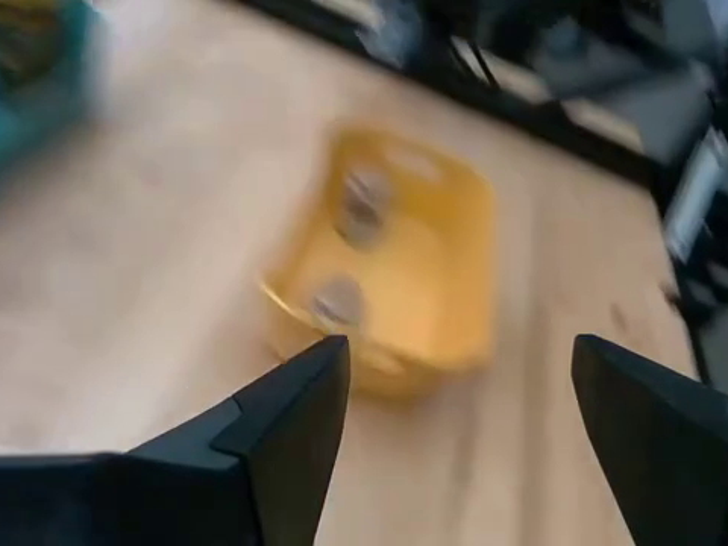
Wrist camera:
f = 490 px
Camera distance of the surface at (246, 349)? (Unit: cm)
34.1
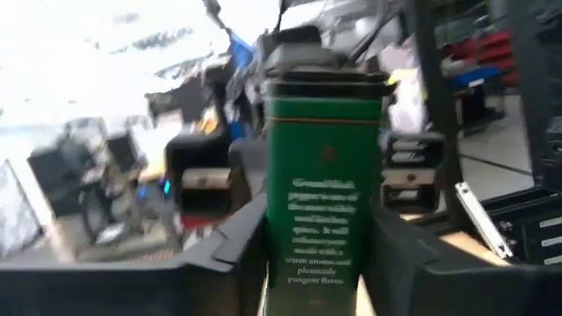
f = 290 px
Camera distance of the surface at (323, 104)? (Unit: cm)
7.3
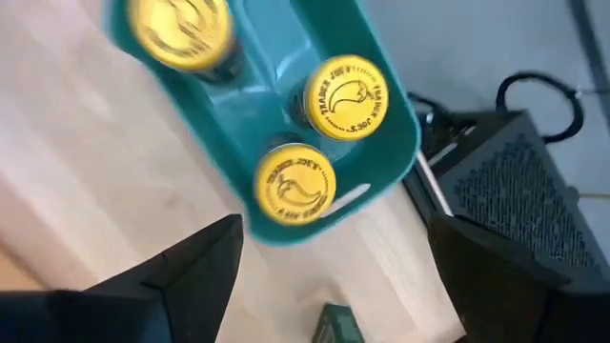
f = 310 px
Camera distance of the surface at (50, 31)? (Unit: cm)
24.4
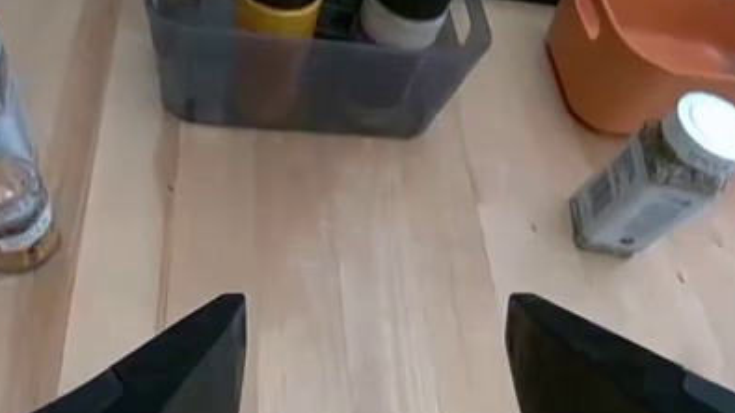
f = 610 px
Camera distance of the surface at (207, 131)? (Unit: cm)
36.9
